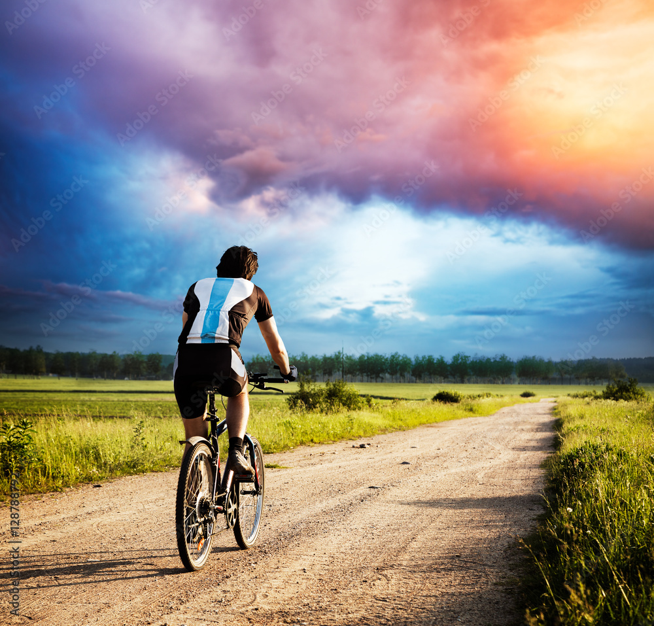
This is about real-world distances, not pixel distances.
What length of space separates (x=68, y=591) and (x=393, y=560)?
8.89 feet

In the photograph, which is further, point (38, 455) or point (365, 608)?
point (38, 455)

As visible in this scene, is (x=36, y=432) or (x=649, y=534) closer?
(x=649, y=534)

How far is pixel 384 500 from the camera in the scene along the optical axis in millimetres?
6535

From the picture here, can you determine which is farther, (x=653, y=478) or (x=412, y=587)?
(x=653, y=478)

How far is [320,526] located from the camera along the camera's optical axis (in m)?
5.23

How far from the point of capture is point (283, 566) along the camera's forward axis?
3998 millimetres

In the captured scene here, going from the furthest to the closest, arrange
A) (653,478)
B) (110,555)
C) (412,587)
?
(653,478) > (110,555) > (412,587)

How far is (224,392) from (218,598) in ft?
5.01

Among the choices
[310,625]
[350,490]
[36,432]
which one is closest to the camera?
[310,625]

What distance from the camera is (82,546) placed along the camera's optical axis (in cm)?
451

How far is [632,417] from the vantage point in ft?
51.7

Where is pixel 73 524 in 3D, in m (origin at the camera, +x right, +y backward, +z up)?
(-3.02, -5.29, -2.52)

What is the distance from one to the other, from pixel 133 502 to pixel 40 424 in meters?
6.48

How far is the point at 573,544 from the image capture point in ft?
12.1

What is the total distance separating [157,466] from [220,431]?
594 centimetres

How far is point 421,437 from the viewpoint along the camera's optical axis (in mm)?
15758

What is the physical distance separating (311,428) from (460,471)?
6.56 metres

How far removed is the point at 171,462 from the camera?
9430 mm

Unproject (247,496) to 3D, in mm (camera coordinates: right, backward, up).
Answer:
(-871, -4859, -2006)

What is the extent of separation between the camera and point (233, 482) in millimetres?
4113

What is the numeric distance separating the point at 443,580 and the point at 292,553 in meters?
1.48

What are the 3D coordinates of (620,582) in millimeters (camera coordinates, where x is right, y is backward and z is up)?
(2006, -3033, -1843)
